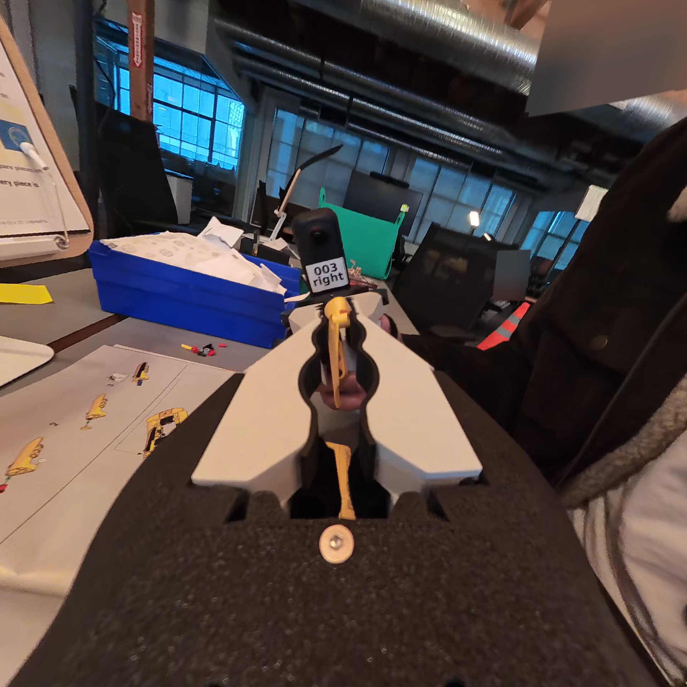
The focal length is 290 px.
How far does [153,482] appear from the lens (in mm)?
63

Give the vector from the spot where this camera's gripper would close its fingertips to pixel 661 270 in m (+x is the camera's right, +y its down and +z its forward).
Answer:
(0.257, -0.045, 0.080)

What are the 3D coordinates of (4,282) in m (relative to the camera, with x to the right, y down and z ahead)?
(-1.313, -0.238, 1.118)

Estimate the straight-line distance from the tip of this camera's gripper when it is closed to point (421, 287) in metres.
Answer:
1.271

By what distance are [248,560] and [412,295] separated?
54.24 inches

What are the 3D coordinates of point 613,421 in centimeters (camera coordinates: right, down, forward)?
(22.9, 6.6, 24.4)

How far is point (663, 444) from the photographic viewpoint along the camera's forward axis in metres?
0.219

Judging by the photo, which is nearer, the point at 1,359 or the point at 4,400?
the point at 4,400

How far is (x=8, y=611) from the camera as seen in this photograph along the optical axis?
0.458 feet

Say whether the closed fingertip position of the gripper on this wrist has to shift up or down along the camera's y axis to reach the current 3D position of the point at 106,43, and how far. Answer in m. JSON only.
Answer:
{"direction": "up", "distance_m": 4.288}

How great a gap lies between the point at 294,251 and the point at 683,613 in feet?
4.992

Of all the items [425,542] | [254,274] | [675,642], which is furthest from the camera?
[254,274]

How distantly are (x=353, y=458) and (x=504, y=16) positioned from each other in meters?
4.821

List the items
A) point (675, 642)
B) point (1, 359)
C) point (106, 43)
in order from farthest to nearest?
1. point (106, 43)
2. point (1, 359)
3. point (675, 642)

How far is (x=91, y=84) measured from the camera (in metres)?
0.476

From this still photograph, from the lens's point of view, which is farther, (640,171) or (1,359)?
(1,359)

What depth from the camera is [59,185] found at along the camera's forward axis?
295 mm

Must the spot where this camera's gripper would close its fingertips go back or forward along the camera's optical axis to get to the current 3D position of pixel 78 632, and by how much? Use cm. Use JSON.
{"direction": "back", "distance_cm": 10.9}

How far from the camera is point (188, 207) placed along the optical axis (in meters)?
4.834

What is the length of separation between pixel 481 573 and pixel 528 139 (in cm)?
637.5

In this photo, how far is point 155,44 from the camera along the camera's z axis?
4.232 meters

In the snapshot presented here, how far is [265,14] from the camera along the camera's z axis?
3965 millimetres

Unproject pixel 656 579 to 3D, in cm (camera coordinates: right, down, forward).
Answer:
(22.9, 17.3, 21.1)

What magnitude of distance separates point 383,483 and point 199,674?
4.6cm

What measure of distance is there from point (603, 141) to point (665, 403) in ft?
20.321

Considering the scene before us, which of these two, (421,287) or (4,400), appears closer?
(4,400)

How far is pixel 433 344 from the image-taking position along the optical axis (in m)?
0.385
